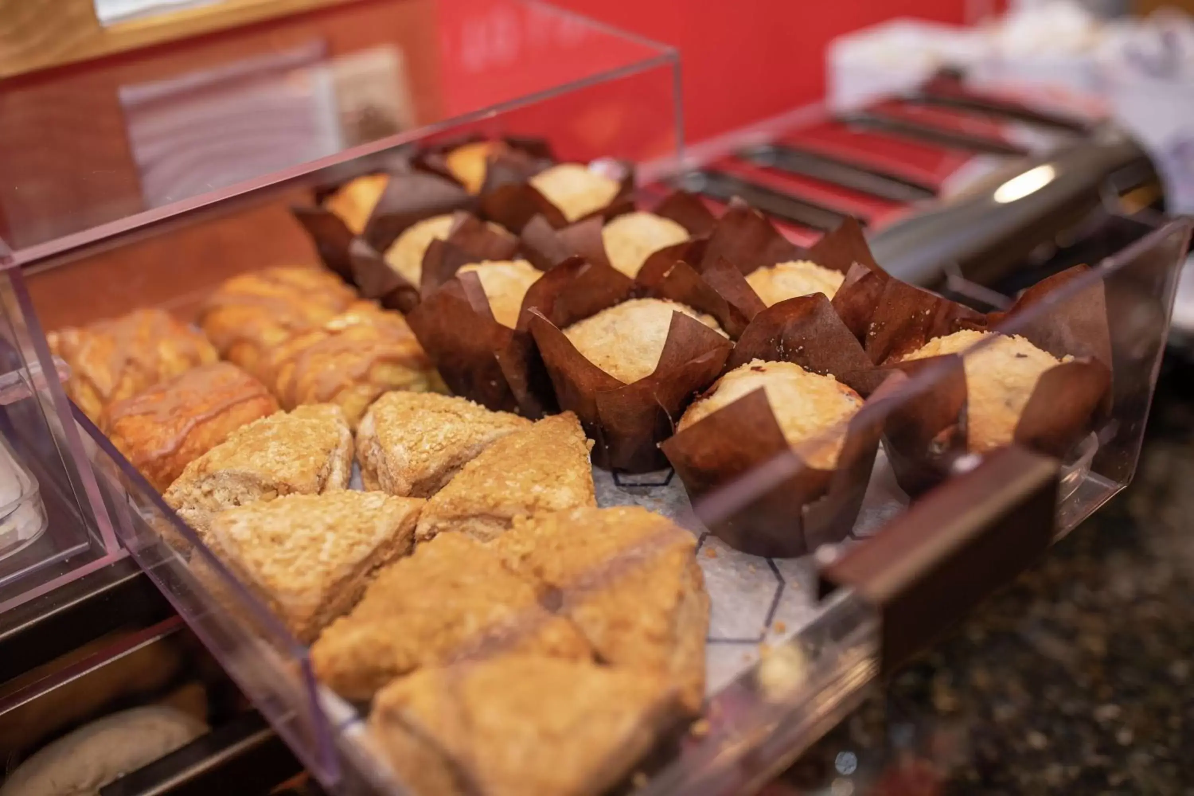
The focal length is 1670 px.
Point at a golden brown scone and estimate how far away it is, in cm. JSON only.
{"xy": [437, 618], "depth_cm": 56.8}
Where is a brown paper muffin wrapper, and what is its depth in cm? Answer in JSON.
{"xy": [759, 451], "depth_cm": 59.8}
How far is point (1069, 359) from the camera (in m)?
0.620
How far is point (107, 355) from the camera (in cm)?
75.5
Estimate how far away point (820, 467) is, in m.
0.578
